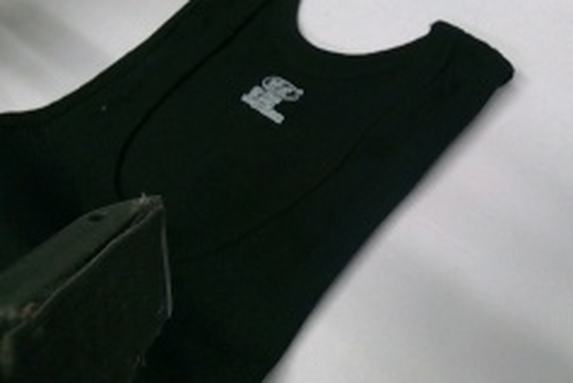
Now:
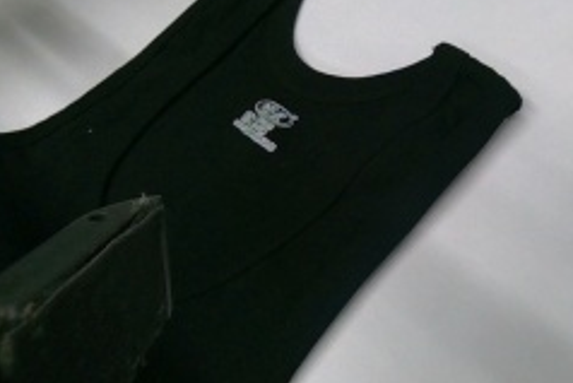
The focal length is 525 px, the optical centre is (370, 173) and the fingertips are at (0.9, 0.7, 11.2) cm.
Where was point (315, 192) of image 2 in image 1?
[321, 157]
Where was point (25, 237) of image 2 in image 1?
[44, 204]
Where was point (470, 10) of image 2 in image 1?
out of view
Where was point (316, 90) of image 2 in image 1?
[320, 66]
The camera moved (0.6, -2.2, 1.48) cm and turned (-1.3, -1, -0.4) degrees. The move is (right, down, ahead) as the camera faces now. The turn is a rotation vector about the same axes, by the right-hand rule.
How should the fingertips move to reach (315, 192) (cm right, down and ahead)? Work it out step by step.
Match in image 1: (321, 157)
Lens distortion: small
With the camera's turn undone = (321, 157) rotated by (1.3, 1, 0.4) degrees = (330, 145)
Shift in y = 145 - 192 = -47 px
Pixels from centre = 145 - 173 = -28 px
Depth = (focal length * move down - pixels from centre * move ahead) / shift = (525 * (-2.2) - (-28) * 1.48) / (-47) = (-1155 - (-41.44)) / (-47) = -1113.56 / (-47) = 23.7 cm
Right of the camera = (x - centre x) * depth / focal length = (315 - 370) * 23.7 / 525 = -2.5 cm
Down from the camera = (y - centre y) * depth / focal length = (192 - 173) * 23.7 / 525 = 0.9 cm
Offset = (right, down, depth) - fingertips = (-2.5, 0.9, 23.7) - (0.9, 0.7, 11.2) = (-3.4, 0.2, 12.5) cm
Is that point where the fingertips would close? no
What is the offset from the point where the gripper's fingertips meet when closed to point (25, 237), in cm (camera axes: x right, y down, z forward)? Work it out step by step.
Match in image 1: (44, 204)
Lens distortion: small
With the camera's turn undone = (44, 204) rotated by (1.3, 1, 0.4) degrees = (57, 190)
Shift in y = 190 - 237 = -47 px
Pixels from centre = 190 - 173 = 17 px
Depth = (focal length * move down - pixels from centre * move ahead) / shift = (525 * (-2.2) - 17 * 1.48) / (-47) = (-1155 - 25.16) / (-47) = -1180.16 / (-47) = 25.1 cm
Right of the camera: about -16.7 cm
Down from the camera: about 3.1 cm
Offset = (right, down, depth) - fingertips = (-16.7, 3.1, 25.1) - (0.9, 0.7, 11.2) = (-17.6, 2.4, 13.9) cm
Is that point where the fingertips would close? no
